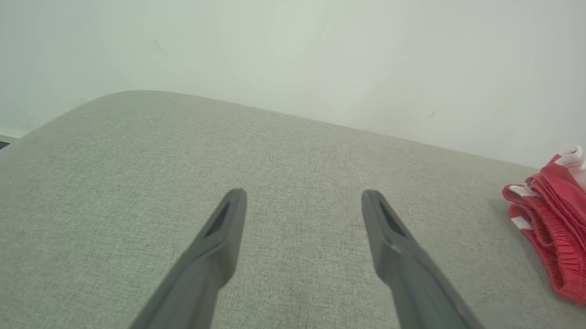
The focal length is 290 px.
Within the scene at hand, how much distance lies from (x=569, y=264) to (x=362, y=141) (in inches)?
10.21

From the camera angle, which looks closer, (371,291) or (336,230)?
(371,291)

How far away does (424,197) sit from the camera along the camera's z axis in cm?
30.3

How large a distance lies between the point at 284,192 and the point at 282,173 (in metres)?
0.030

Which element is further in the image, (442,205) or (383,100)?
(383,100)

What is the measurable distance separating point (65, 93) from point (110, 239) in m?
0.651

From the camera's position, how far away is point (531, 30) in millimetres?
543

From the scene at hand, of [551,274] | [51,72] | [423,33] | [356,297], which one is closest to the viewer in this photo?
[356,297]

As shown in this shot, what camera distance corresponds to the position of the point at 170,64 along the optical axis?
0.624 m

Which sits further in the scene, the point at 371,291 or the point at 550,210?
the point at 550,210

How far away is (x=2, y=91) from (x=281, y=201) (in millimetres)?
833

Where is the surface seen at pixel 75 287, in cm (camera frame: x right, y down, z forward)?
(-13.7, 7.8, 17.2)

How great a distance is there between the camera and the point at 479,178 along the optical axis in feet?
1.227

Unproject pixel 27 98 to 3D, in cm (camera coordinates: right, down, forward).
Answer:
(-63.8, -15.9, 68.4)

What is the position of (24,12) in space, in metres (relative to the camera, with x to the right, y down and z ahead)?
(-0.555, -0.316, 0.592)

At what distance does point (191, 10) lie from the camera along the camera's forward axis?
573 millimetres

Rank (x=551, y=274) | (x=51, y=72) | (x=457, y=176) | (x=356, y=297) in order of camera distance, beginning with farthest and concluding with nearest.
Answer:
1. (x=51, y=72)
2. (x=457, y=176)
3. (x=551, y=274)
4. (x=356, y=297)

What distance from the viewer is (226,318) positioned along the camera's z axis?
0.556 feet

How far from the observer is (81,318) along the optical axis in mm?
158

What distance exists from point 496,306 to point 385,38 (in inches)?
19.99

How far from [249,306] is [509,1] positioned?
667 millimetres

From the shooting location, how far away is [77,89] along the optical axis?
2.182 feet

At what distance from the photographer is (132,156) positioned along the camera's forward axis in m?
0.292
